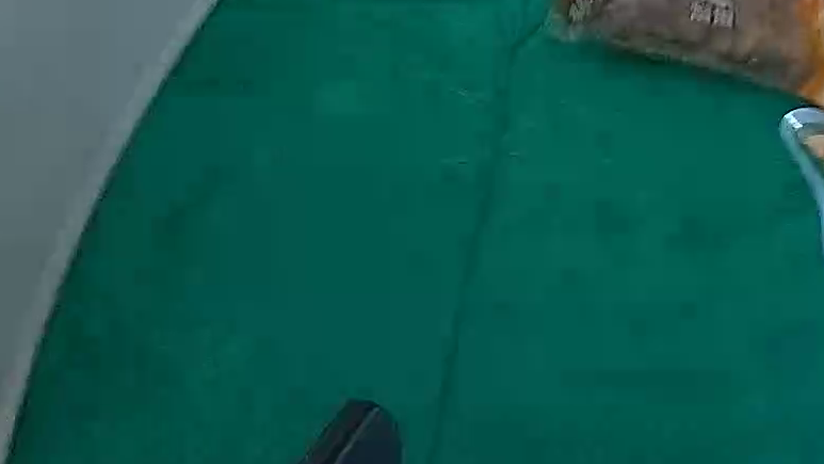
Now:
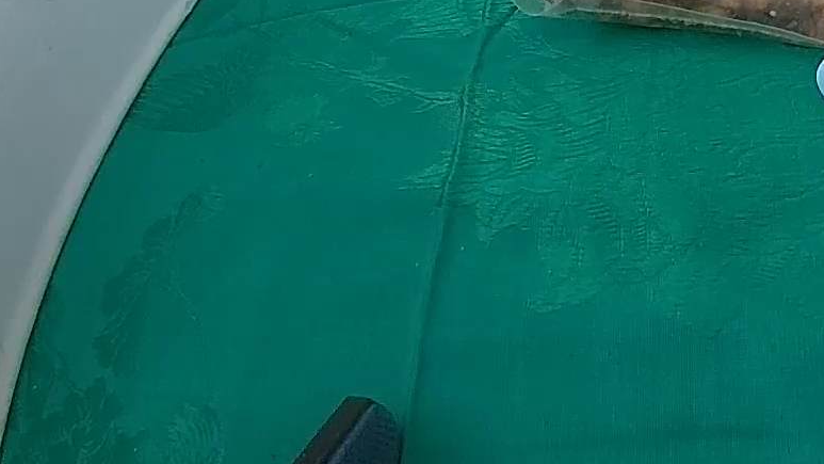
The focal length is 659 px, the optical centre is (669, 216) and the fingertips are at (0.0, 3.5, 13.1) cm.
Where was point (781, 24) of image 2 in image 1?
[759, 70]
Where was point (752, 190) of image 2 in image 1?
[728, 208]
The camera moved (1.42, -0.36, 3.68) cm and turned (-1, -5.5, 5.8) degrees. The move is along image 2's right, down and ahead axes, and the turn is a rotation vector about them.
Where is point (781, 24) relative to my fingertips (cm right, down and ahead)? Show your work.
In image 1: (759, 70)
Lens distortion: too large to triangulate
Depth by eye ≈ 16.6 cm
Right of the camera ≈ 3.0 cm
Down from the camera ≈ -5.0 cm
Offset = (right, down, depth) - fingertips = (3.0, -5.0, 16.6) - (0.0, 3.5, 13.1) = (3.0, -8.5, 3.5) cm
Between the fingers? no
